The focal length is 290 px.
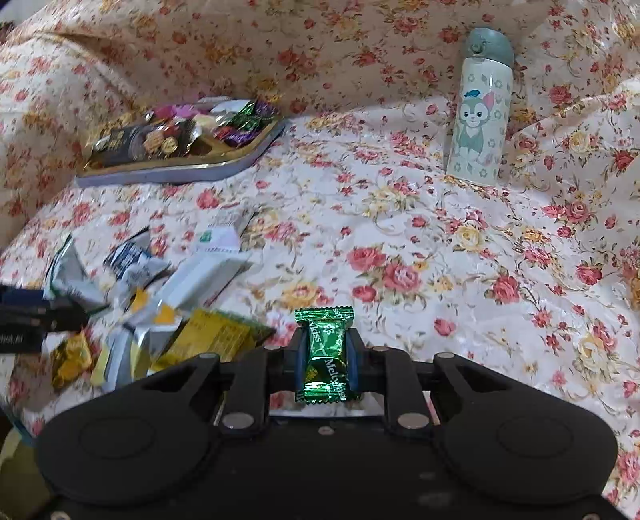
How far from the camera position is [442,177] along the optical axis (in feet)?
0.985

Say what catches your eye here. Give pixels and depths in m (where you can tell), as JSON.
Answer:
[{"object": "small gold candy", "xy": [73, 360]}, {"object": "cartoon-print water bottle", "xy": [480, 107]}, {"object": "green foil candy", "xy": [324, 351], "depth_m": 0.125}]

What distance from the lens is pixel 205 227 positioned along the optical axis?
250 millimetres

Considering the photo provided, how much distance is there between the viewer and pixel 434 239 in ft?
0.777

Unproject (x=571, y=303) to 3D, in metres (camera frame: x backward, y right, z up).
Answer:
(-0.180, 0.196, -0.033)

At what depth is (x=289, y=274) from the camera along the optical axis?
0.212 metres

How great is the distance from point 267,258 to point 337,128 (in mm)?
272

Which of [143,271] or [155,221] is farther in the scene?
[155,221]

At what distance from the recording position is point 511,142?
301mm

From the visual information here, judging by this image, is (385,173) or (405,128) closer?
(385,173)

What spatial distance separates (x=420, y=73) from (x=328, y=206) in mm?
252

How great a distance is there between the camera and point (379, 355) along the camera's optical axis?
0.311ft

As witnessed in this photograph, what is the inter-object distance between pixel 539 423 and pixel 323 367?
0.090 metres

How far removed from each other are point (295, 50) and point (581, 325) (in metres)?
0.447

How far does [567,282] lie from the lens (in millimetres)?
196

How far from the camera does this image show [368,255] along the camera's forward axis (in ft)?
0.737

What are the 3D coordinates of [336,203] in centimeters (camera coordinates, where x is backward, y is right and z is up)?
(-27.3, 0.7, 5.4)

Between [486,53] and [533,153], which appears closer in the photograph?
[486,53]
